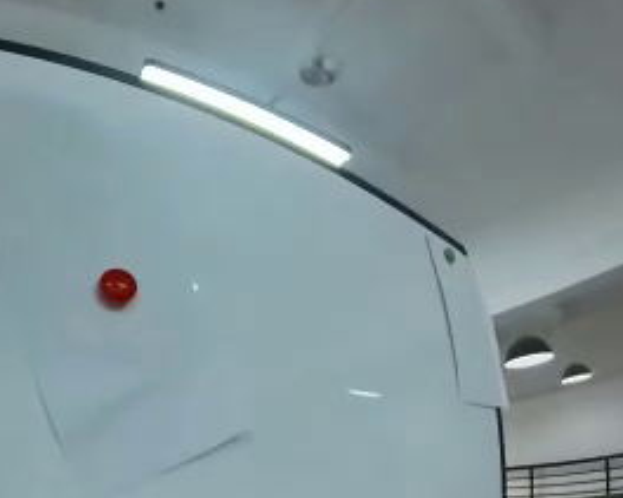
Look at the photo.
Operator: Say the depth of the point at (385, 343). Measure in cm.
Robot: 45.3 cm
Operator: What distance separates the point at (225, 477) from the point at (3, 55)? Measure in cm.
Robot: 45.6 cm
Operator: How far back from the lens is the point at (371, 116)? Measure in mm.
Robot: 2754 mm
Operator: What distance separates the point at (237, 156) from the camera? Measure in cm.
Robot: 41.5 cm
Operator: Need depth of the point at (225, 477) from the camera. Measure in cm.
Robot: 22.8 cm
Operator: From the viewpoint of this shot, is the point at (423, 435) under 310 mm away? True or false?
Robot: false
